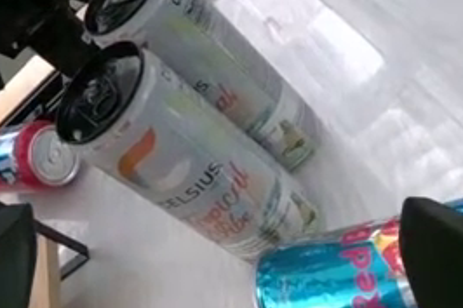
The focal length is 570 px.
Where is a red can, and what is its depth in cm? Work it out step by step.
Pixel: (20, 159)
Endpoints: (21, 126), (21, 188)
Size in pixels = 188 - 126 = 62 px
Real size: about 5.8 cm
Distance from the camera = focal length * real size / size in pixels = 570 * 5.8 / 62 = 53.3 cm
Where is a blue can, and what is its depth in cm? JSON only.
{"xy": [333, 293], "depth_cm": 24.1}
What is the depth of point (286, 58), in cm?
42.7
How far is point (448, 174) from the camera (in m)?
0.29
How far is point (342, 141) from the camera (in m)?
0.35
